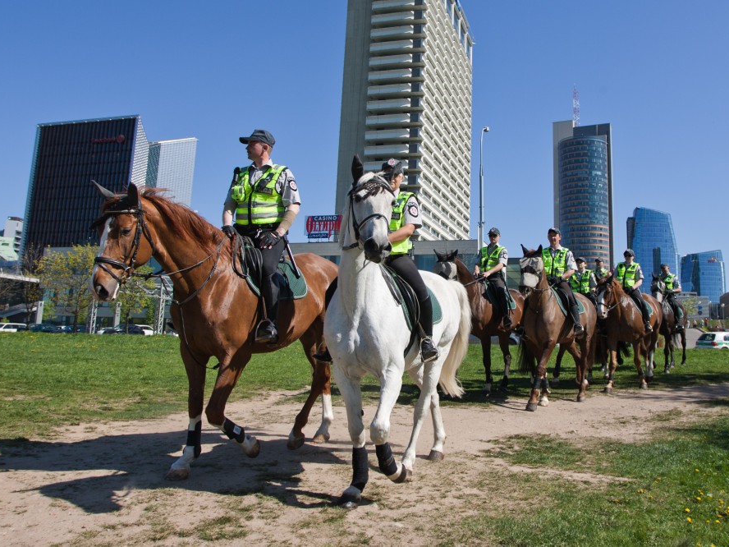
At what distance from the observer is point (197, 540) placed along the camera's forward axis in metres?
3.82

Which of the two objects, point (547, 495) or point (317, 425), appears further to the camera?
point (317, 425)

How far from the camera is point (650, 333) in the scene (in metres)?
16.0

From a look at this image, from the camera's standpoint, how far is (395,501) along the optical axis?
475 cm

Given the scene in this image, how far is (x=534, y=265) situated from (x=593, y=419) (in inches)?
122

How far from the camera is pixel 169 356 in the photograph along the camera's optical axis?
18727 millimetres

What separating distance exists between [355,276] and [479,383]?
10.5 meters

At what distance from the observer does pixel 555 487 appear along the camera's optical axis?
5147 mm

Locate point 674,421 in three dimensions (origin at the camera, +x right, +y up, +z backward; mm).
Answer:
(5100, -2443, -8817)

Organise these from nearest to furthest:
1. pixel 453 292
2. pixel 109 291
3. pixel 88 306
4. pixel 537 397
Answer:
1. pixel 109 291
2. pixel 453 292
3. pixel 537 397
4. pixel 88 306

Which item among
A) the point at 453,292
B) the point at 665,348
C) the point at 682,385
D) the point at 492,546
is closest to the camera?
the point at 492,546

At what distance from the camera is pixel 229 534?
155 inches

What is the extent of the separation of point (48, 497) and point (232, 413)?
4.69m

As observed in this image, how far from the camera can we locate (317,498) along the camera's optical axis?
189 inches

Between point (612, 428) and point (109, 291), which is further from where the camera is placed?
point (612, 428)

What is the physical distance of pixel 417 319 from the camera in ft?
18.1

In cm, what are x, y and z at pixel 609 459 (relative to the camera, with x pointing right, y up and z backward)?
(290, -221, -632)

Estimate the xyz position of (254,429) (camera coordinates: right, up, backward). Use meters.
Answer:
(-1.67, -2.37, -7.94)

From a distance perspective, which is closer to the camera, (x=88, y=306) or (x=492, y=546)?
(x=492, y=546)

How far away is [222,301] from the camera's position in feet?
18.5

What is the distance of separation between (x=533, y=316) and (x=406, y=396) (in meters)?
3.21

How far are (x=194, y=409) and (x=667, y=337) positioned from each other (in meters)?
18.1

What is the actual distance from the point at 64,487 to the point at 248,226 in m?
3.45
